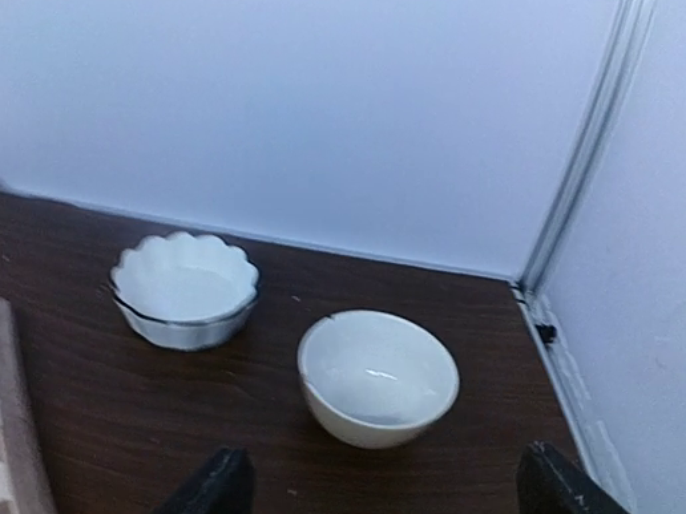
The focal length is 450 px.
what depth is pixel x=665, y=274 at It's roughly 35.3 centimeters from the lens.
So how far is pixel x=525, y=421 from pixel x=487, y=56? I get 38.8 centimeters.
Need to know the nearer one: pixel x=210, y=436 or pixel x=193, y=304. pixel x=210, y=436
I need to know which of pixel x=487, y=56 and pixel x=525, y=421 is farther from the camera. Pixel x=487, y=56, I'd say.
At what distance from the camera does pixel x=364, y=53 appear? It's about 46.0 centimeters away.
